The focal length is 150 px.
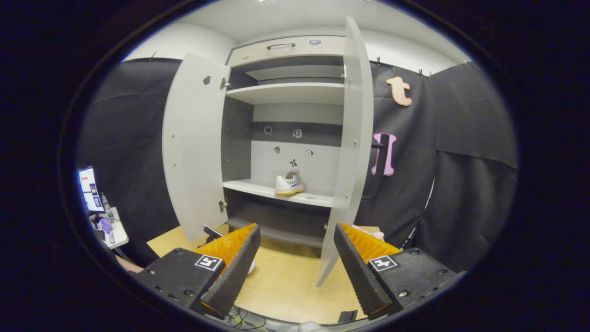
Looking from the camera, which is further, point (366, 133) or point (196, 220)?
point (196, 220)

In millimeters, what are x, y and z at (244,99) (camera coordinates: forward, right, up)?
(587, -244, 372)

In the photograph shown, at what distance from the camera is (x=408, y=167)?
0.805m

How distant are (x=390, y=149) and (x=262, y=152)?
0.797m

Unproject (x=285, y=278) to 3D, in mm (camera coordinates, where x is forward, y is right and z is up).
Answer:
(412, -44, -461)

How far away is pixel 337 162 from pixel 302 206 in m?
0.318

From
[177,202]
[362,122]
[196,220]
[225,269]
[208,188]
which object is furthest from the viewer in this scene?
[208,188]

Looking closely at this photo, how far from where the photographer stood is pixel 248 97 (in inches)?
22.00

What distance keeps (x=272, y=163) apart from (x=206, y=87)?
0.534 metres

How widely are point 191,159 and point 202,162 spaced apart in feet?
0.182

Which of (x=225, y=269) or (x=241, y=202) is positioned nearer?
(x=225, y=269)

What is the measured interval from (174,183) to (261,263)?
1.548 feet

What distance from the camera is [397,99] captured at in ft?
2.396

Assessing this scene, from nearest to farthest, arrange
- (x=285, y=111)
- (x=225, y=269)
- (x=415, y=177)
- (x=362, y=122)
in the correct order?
1. (x=225, y=269)
2. (x=362, y=122)
3. (x=285, y=111)
4. (x=415, y=177)

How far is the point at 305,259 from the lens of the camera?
1.726ft

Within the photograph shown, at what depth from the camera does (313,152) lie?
2.338 feet

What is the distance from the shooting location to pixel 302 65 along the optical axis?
48.3cm

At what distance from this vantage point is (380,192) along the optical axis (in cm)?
88.6

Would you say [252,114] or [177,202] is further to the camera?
[252,114]

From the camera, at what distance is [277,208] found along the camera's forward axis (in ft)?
2.469

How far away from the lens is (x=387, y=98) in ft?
2.467

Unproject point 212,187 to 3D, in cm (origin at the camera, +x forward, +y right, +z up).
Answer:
(52.0, -33.9, -8.2)

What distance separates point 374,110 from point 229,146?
0.885 meters
